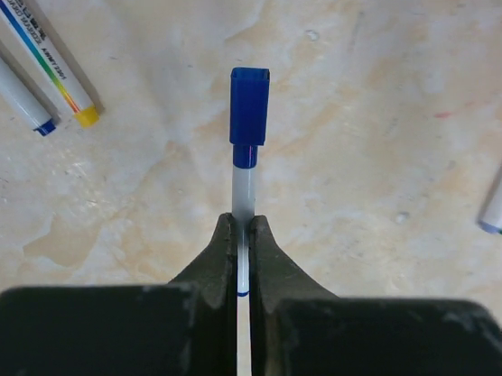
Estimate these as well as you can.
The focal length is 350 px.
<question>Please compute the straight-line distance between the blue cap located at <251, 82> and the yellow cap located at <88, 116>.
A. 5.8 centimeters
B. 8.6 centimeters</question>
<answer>B</answer>
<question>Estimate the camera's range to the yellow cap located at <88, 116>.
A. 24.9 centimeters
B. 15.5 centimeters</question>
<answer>B</answer>
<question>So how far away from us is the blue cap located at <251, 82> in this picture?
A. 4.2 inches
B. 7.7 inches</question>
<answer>A</answer>
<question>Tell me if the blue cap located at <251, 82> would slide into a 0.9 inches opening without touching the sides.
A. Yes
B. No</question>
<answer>A</answer>
